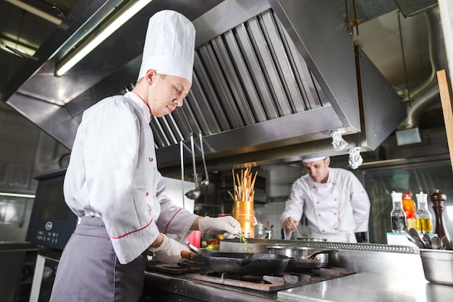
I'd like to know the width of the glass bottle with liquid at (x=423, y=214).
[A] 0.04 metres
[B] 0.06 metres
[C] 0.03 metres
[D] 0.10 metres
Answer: [B] 0.06 metres
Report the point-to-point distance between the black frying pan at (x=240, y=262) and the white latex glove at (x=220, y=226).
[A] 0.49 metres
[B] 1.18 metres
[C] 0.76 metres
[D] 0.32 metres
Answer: [A] 0.49 metres
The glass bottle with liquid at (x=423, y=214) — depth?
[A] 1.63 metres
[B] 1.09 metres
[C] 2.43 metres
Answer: [A] 1.63 metres
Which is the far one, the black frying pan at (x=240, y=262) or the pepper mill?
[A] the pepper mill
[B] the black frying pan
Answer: [A] the pepper mill
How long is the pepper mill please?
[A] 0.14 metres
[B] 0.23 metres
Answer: [B] 0.23 metres
